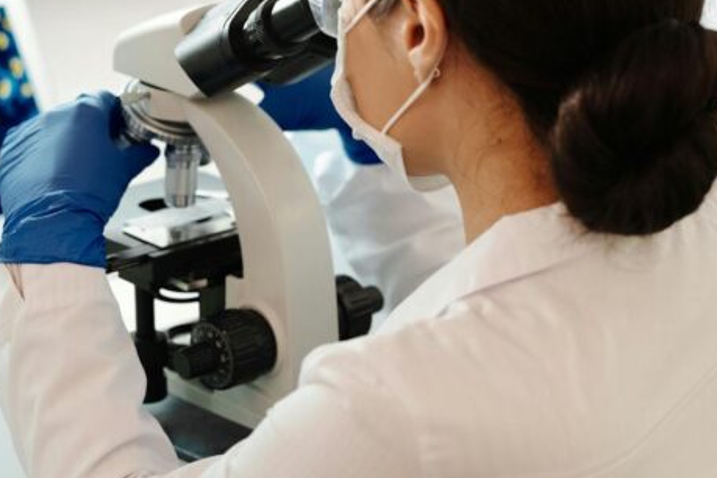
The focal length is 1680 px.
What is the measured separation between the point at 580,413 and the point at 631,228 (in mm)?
122

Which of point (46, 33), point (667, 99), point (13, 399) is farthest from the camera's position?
point (46, 33)

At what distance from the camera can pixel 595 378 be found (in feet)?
3.48

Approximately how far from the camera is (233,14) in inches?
51.1

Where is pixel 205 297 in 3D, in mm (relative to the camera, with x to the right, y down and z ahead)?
(-134, 51, 1484)

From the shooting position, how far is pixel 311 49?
130cm

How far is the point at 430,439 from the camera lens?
1.02 meters

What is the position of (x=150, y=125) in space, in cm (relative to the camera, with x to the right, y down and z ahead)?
(-18, -10, 142)

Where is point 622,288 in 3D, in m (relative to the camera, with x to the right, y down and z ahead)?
(0.17, 0.03, 1.10)

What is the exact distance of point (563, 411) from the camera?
1042mm

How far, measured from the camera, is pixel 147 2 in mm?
2305

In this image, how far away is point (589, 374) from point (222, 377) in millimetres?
437

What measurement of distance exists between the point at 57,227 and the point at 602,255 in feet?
1.46

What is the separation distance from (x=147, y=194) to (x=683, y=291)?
2.08ft

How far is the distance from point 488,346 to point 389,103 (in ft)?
0.66

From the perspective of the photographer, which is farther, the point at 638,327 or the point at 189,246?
the point at 189,246

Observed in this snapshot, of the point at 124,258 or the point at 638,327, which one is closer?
the point at 638,327

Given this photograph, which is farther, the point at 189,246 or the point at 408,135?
the point at 189,246

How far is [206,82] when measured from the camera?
1338 millimetres

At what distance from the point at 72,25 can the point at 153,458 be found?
1.12 meters

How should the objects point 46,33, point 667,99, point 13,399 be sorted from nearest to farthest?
1. point 667,99
2. point 13,399
3. point 46,33

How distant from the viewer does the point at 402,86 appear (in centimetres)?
114

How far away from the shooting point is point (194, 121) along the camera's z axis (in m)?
1.40
